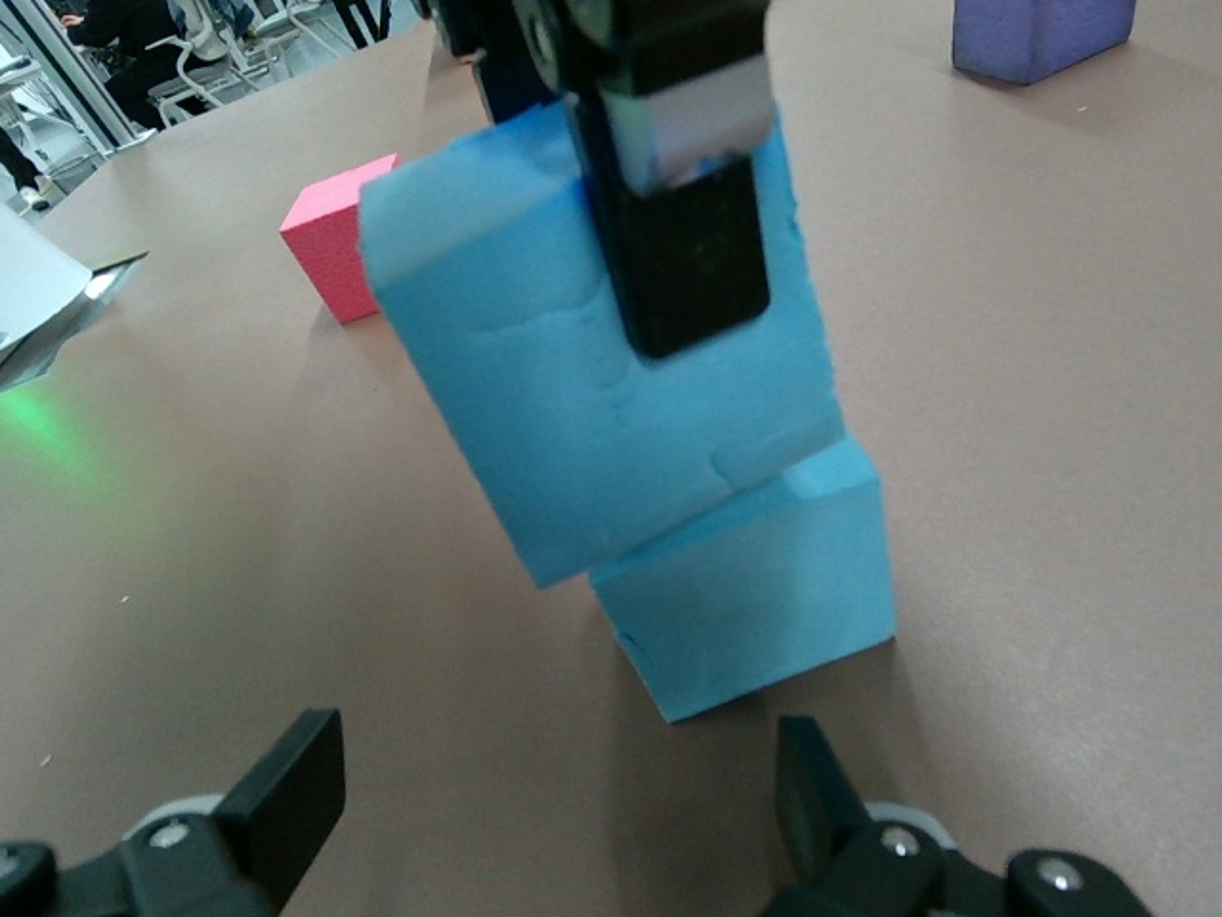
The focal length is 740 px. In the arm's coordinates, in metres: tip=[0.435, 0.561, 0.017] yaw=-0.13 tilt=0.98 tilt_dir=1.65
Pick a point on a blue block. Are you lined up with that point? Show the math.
Blue block: at (770, 587)
Spot straight below the gripper: (608, 785)
Offset right in the image ≈ 0.050 m
Offset up in the image ≈ 0.022 m
Image right, in the arm's axes = (cos(yaw), sin(yaw)) = (cos(-0.13), sin(-0.13)) = (0.992, -0.130)
Image up, in the arm's axes = (-sin(yaw), cos(yaw)) = (0.130, 0.992)
Move = offset right * image right + offset up * image up = 0.050 * (0.992, -0.130) + 0.022 * (0.130, 0.992) = (0.052, 0.015) m
New position = tip + move = (0.435, 0.561) + (0.052, 0.015) = (0.487, 0.576) m
Length of the move = sqrt(0.052^2 + 0.015^2) = 0.054 m
Lined up (within 0.02 m)? 0.054 >= 0.02, so no
